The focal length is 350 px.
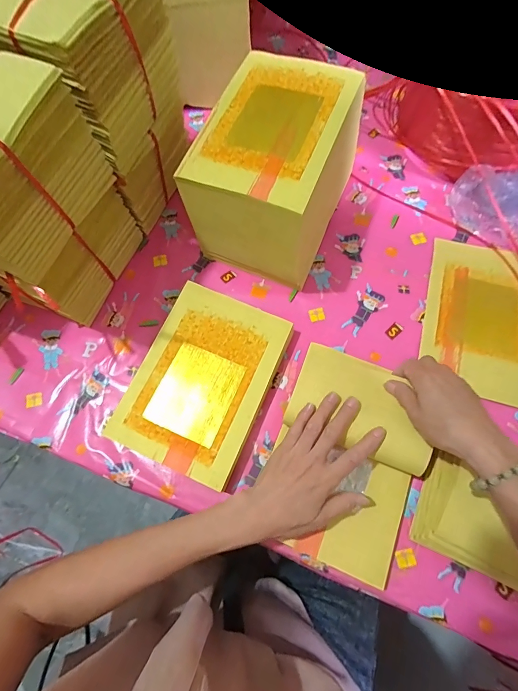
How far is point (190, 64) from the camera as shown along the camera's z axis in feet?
1.904

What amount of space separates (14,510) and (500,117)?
5.020 feet

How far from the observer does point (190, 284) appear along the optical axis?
491 mm

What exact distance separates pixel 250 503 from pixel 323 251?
1.206 ft

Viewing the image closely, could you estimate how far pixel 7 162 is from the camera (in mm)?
291

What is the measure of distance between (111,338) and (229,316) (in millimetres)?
170

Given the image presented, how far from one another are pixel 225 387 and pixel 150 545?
18.6 cm

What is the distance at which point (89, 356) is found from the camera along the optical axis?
1.610 ft

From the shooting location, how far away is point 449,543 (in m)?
0.354

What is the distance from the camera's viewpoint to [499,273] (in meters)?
0.514

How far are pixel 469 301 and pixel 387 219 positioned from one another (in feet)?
0.577

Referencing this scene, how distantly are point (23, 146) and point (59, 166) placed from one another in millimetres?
43

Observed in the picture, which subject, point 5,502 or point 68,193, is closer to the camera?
point 68,193

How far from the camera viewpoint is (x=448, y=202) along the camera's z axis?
1.829 feet

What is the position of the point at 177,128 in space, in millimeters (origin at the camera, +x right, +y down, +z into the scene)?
(-118, -315, 512)

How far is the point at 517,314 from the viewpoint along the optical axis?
1.605ft

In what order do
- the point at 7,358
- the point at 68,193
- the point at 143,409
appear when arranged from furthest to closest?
the point at 7,358 > the point at 143,409 > the point at 68,193

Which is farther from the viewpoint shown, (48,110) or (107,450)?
(107,450)

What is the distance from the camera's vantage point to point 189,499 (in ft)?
1.386

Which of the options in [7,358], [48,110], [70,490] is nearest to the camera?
[48,110]

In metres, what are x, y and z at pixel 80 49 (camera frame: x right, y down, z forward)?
(-0.159, -0.263, 0.315)

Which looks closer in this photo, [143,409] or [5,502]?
[143,409]

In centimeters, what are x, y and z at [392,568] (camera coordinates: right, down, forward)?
(15.0, 25.0, 39.7)
